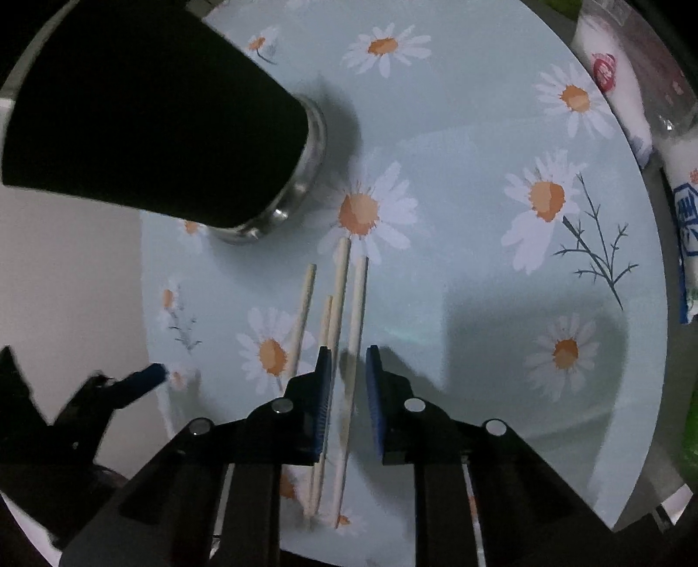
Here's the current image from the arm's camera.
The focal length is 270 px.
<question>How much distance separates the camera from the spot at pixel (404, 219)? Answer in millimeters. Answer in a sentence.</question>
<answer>From the lens, the spot at pixel (404, 219) is about 133 mm away.</answer>
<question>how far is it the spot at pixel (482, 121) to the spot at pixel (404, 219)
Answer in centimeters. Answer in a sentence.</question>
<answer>The Euclidean distance from the spot at pixel (482, 121) to the spot at pixel (404, 219) measures 7.5 cm.</answer>
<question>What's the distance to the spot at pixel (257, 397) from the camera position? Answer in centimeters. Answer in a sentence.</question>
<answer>Seen from the camera, the spot at pixel (257, 397) lies at a depth of 17.3 cm.</answer>
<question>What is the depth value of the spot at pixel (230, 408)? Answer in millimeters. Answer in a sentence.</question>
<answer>The estimated depth of the spot at pixel (230, 408) from the camera is 186 mm.</answer>
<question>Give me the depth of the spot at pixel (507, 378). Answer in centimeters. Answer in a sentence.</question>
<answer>The range from the camera to the spot at pixel (507, 378) is 11.1 cm.</answer>
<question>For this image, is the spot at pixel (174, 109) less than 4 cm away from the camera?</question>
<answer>No.</answer>
